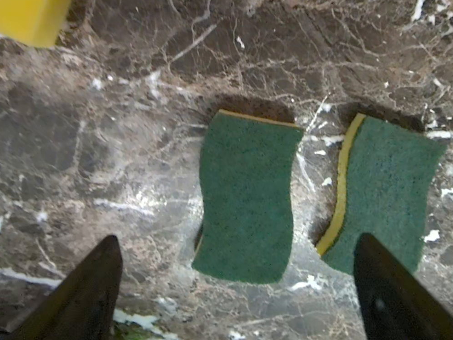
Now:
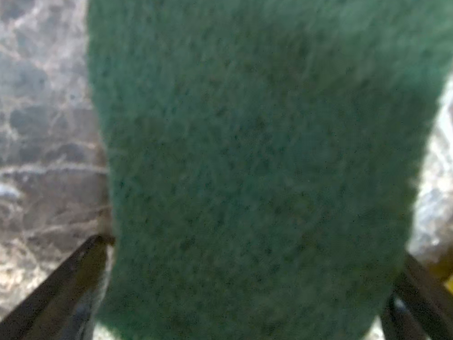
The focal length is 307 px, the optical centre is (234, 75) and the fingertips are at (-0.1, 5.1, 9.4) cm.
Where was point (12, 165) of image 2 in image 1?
[152, 202]
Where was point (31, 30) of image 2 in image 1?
[166, 151]
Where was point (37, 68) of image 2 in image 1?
[166, 164]
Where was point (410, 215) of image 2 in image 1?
[291, 212]
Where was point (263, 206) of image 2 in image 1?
[248, 211]
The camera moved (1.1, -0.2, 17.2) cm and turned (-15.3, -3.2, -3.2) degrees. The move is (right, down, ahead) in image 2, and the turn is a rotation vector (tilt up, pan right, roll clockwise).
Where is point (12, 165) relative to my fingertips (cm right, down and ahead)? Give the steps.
Match in image 1: (152, 202)
Lens distortion: small
Corrected for the turn = (152, 202) rotated by (15.3, 3.2, 3.2) degrees = (171, 109)
Disparity in x = 171 - 12 = 159 px
Pixels from centre = 171 - 234 = -63 px
Depth = (focal length × move right - pixels from centre × move ahead) / disparity = (307 × 1.1 - (-63) × 17.2) / 159 = (337.7 - (-1083.6)) / 159 = 1421.3 / 159 = 8.9 cm
Right of the camera ≈ -6.5 cm
Down from the camera ≈ 2.4 cm
From the fingertips = (right, down, depth) - fingertips = (-6.5, 2.4, 8.9) - (-0.1, 5.1, 9.4) = (-6.4, -2.7, -0.5) cm
Between the fingers? no
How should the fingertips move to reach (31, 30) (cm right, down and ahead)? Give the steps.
Match in image 1: (166, 151)
Lens distortion: small
Corrected for the turn = (166, 151) rotated by (15.3, 3.2, 3.2) degrees = (184, 64)
Disparity in x = 184 - 31 = 153 px
Pixels from centre = 184 - 234 = -50 px
Depth = (focal length × move right - pixels from centre × move ahead) / disparity = (307 × 1.1 - (-50) × 17.2) / 153 = (337.7 - (-860)) / 153 = 1197.7 / 153 = 7.8 cm
Right of the camera = (x - centre x) × depth / focal length = (31 - 234) × 7.8 / 307 = -5.2 cm
Down from the camera = (y - centre y) × depth / focal length = (30 - 75) × 7.8 / 307 = -1.1 cm
From the fingertips = (right, down, depth) - fingertips = (-5.2, -1.1, 7.8) - (-0.1, 5.1, 9.4) = (-5.1, -6.2, -1.6) cm
Between the fingers? no
